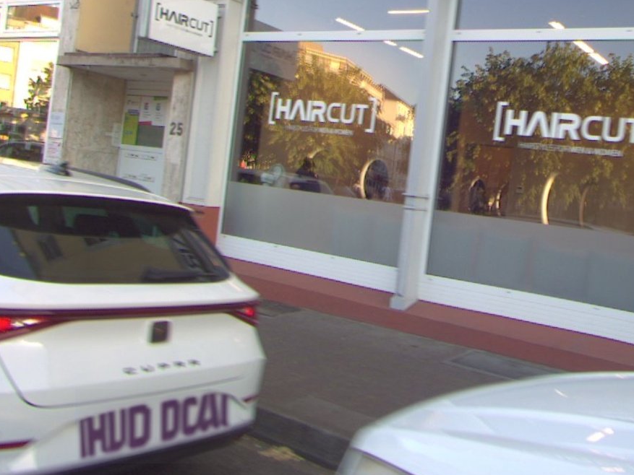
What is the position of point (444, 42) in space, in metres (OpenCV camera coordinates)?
(1.27, -1.87, 6.92)

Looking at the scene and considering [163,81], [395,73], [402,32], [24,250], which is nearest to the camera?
[24,250]

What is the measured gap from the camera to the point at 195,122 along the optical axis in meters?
9.05

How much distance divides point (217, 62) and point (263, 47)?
0.75 m

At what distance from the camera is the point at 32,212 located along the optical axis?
315 cm

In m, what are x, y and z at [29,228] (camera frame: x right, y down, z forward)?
(-1.11, -0.04, 3.04)

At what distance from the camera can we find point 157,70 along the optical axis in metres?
9.42

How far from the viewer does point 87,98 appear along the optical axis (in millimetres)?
10809

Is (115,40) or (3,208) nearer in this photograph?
(3,208)

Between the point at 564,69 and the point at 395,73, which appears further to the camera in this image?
the point at 395,73

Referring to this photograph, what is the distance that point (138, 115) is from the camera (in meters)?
11.1

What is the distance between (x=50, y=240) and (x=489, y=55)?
30.8 feet

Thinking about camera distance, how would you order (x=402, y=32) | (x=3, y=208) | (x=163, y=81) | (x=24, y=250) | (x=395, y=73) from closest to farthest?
(x=24, y=250)
(x=3, y=208)
(x=402, y=32)
(x=163, y=81)
(x=395, y=73)

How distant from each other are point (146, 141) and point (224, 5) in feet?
11.5

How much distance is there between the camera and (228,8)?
8.72 metres

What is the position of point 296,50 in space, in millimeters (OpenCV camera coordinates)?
(-269, -2507, 10010)

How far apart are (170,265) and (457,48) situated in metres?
4.67

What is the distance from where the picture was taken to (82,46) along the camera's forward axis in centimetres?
1062

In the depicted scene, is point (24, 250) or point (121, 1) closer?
point (24, 250)

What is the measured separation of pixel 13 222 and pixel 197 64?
249 inches

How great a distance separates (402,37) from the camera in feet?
24.0

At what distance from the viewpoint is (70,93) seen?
10.7 meters

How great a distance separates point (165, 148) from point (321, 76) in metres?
2.45
